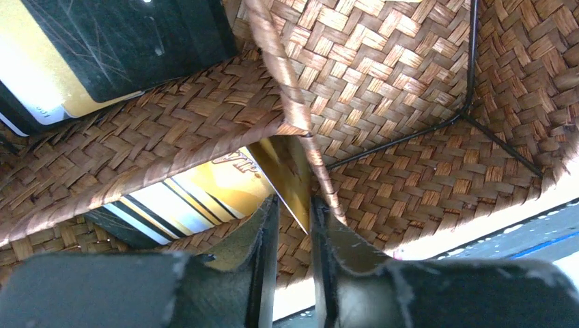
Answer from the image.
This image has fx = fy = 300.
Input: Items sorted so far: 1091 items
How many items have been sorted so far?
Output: So far, 1091 items have been sorted.
Input: Between the point at 184,198 and the point at 102,48, what's the distance? A rough figure will do.
Output: approx. 105 mm
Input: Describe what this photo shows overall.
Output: A brown woven container with compartments is seen close up from above. Flat items, including a dark one with a pale edge and a striped one, sit in some of its compartments. The dark tips of a gripper reach in from the bottom of the view, by a thin, gold-toned flat item.
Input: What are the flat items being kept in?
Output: They are in a brown woven basket-like organizer with dividers.
Input: Tell me the distance between the camera and the point at 184,198. A rough figure will do.
Output: approx. 205 mm
Input: What is the depth value of pixel 162,201? A rough figure will do.
Output: approx. 203 mm
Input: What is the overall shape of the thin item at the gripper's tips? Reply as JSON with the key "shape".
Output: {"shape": "flat and thin"}
